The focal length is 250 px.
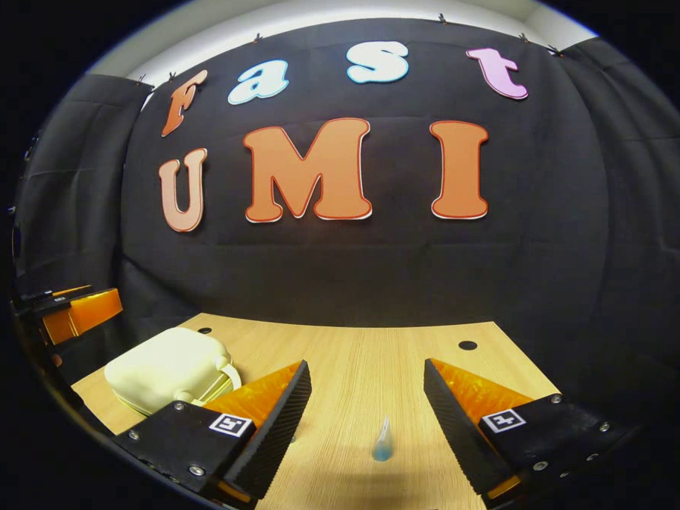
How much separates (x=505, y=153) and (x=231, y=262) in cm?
87.0

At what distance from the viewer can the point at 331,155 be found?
0.561 m

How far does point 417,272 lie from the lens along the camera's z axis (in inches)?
24.58

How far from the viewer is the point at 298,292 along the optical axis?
70.2cm

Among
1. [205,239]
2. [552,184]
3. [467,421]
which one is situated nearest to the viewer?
[467,421]

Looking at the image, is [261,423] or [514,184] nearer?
[261,423]

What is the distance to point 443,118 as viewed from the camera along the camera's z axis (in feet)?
1.597

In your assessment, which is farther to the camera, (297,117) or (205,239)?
(205,239)

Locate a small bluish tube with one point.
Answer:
(382,443)

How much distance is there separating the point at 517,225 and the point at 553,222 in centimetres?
13.8

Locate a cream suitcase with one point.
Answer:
(165, 367)

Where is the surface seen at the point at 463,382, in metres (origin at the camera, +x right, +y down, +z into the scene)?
(0.064, 0.077, 0.100)

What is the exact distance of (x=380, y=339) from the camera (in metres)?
0.615

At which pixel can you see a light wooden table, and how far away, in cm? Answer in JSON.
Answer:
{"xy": [359, 357], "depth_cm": 54.0}

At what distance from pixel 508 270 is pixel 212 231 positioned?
89.6cm

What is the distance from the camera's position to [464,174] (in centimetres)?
52.2

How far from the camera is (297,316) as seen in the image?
2.404 ft

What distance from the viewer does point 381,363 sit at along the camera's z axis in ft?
1.654

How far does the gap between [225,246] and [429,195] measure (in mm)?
602

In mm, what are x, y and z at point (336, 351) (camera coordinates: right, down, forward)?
(-12, 276, 573)
